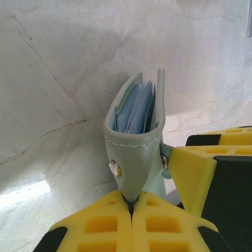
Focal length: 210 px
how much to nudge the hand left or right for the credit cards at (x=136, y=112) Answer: Should be 0.2 centimetres to the right.
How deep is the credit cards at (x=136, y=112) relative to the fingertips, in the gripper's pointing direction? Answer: Something like 2.2 centimetres.
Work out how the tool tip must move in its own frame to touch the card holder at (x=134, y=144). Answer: Move 0.1 centimetres to the right, 3.7 centimetres up and 0.9 centimetres back.
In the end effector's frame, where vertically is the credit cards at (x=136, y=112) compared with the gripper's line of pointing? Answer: 3.6 centimetres up relative to the gripper axis.
